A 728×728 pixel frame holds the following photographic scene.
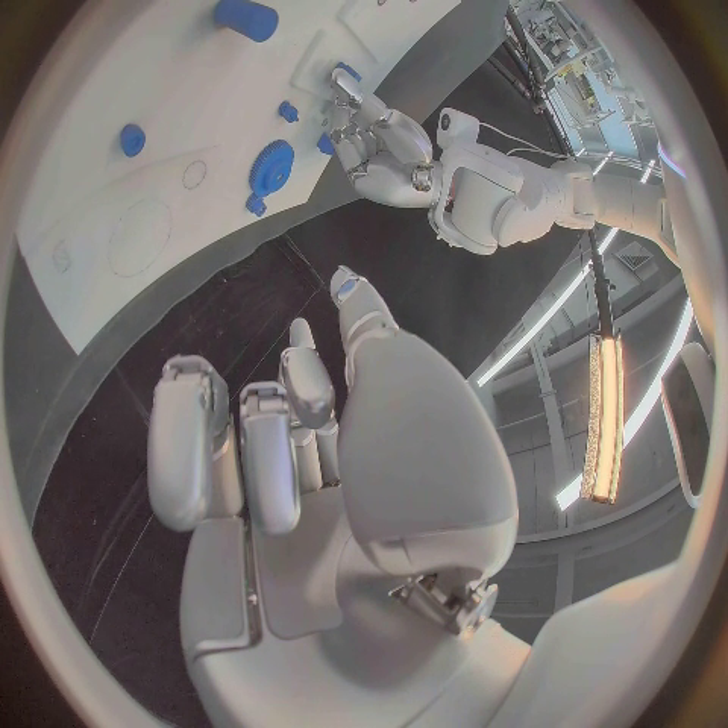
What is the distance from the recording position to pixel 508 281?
98.2 cm

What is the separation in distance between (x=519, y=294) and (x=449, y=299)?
19.97 inches

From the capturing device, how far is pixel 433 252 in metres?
0.944

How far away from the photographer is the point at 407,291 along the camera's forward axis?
1.030 metres

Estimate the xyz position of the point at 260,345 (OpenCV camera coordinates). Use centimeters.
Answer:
(-36.9, -5.7, 72.9)

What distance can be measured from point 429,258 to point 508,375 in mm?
2500

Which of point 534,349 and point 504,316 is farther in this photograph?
point 534,349

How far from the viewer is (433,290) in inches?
40.35

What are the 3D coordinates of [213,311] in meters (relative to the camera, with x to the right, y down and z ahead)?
(-0.502, -0.146, 0.604)

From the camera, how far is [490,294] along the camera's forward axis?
1022mm

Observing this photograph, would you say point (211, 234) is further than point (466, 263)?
No

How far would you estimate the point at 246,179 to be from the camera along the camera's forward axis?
171mm

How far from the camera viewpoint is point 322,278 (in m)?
0.900

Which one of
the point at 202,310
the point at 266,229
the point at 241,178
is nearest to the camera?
the point at 241,178

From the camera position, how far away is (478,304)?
1047 mm

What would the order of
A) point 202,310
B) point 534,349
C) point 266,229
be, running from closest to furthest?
1. point 266,229
2. point 202,310
3. point 534,349

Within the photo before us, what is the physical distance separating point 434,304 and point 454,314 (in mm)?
138

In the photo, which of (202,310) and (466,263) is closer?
(202,310)

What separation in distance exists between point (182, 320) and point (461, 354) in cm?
139.8

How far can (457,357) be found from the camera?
3.880 ft

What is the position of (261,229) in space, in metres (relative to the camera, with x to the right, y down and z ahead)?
(-0.156, -0.176, 0.288)

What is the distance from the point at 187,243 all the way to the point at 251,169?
9.3 cm

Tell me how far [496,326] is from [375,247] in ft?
2.777
